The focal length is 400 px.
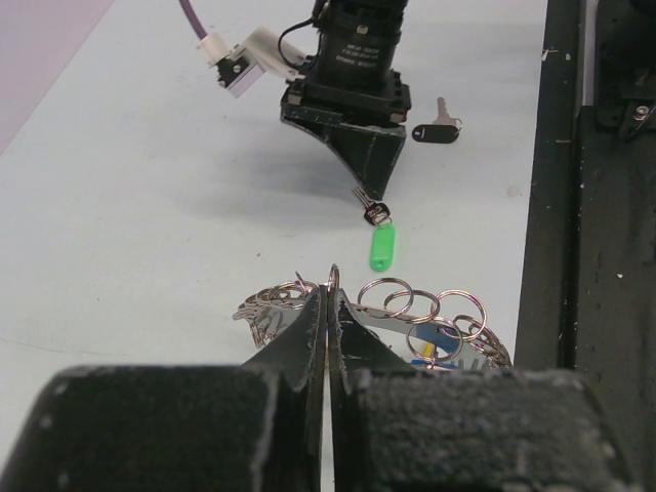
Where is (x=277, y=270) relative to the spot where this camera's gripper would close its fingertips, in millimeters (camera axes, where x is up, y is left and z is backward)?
(-3, 52, -246)

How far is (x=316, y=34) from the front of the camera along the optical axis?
549 mm

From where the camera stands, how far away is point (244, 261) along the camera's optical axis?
16.05 inches

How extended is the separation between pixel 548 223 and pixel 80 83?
2.222ft

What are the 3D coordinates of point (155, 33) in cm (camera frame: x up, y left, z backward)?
(34.5, 28.2, -63.4)

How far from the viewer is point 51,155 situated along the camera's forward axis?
1.795 feet

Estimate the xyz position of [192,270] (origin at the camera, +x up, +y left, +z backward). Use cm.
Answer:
(-2.2, 14.5, -41.6)

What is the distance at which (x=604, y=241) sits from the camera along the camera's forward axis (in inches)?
13.40

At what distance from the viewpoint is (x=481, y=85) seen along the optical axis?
450 millimetres

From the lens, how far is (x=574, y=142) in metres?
0.398

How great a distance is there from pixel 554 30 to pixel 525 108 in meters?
0.130

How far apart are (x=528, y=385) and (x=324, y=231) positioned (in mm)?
372

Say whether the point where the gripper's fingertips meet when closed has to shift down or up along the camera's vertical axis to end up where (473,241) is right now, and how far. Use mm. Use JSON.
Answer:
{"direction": "up", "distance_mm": 25}

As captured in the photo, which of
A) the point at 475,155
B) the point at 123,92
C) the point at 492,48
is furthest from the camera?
the point at 123,92

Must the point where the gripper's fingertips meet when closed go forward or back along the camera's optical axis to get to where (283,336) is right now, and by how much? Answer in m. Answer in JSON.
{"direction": "back", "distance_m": 0.052}

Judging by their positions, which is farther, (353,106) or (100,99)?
(100,99)

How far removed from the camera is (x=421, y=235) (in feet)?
1.241

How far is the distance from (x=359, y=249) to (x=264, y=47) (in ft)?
0.628

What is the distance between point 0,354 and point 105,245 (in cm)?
14.9

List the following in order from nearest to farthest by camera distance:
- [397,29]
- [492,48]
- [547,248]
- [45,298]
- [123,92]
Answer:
[397,29]
[547,248]
[45,298]
[492,48]
[123,92]

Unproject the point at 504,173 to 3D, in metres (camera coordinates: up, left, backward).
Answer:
(0.074, -0.171, -0.394)

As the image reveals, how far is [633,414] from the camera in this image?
0.918ft

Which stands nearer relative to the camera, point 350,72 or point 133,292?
point 350,72

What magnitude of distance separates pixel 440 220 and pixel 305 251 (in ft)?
0.437

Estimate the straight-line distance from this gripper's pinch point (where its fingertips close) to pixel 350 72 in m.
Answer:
0.213

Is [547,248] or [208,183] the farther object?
[208,183]

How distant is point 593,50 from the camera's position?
43.2cm
